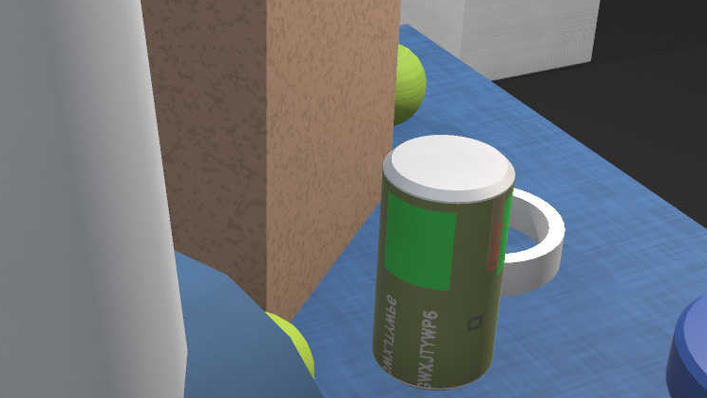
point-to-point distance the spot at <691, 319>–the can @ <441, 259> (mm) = 151
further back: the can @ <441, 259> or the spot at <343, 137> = spot at <343, 137>
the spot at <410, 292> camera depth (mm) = 573
